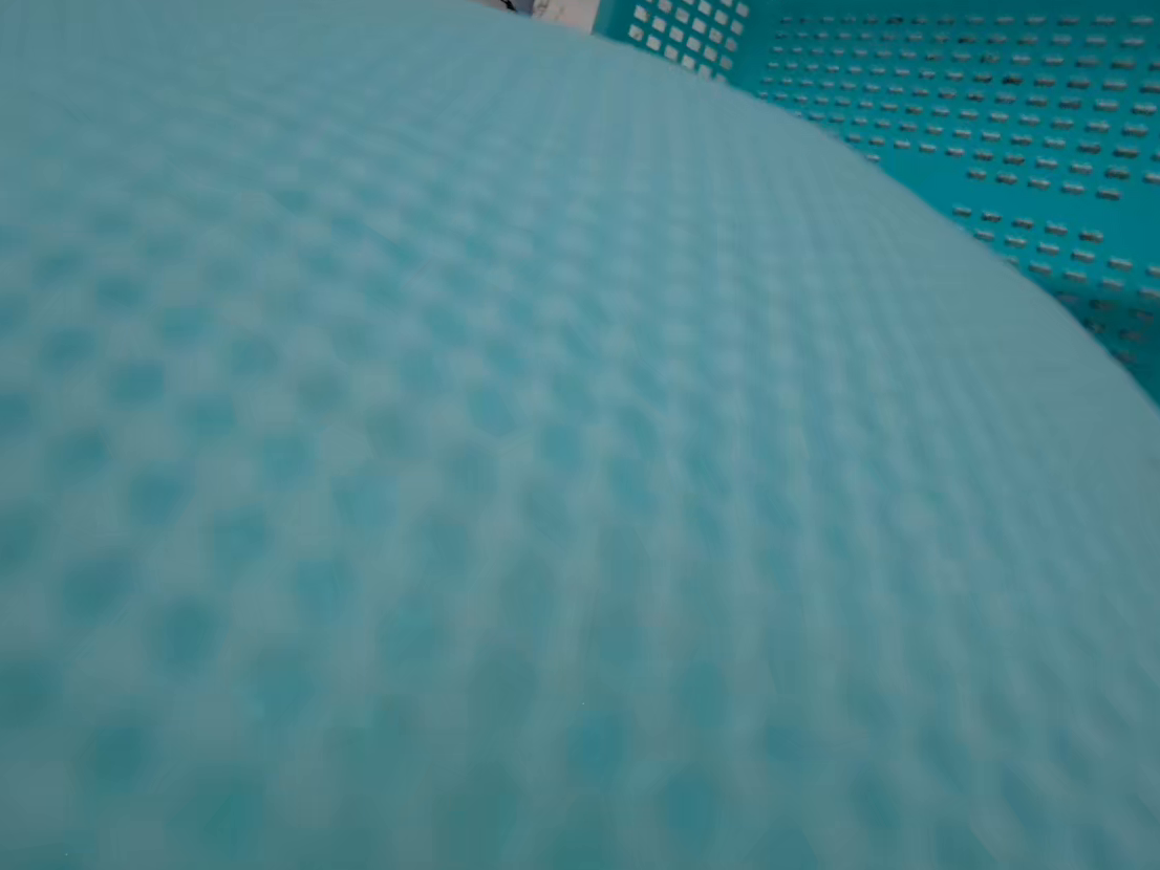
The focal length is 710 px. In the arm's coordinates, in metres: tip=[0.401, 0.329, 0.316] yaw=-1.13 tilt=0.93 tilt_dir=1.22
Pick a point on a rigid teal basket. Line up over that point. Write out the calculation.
Rigid teal basket: pixel (1114, 13)
Going straight down, the gripper lands at: (1081, 616)
Offset right in the picture ≈ 0.035 m
Offset up in the picture ≈ 0.257 m
Picture right, in the arm's axes = (cos(yaw), sin(yaw)) = (cos(-1.13), sin(-1.13)) = (0.427, -0.904)
Picture up, in the arm's axes = (-sin(yaw), cos(yaw)) = (0.904, 0.427)
Move = offset right × picture right + offset up × picture up = 0.035 × (0.427, -0.904) + 0.257 × (0.904, 0.427) = (0.247, 0.078) m
Target = tip + move = (0.401, 0.329) + (0.247, 0.078) = (0.648, 0.407) m
Length of the move = √(0.247² + 0.078²) = 0.259 m
Lined up before the move (within 0.02 m)? 0.259 ≥ 0.02, so no
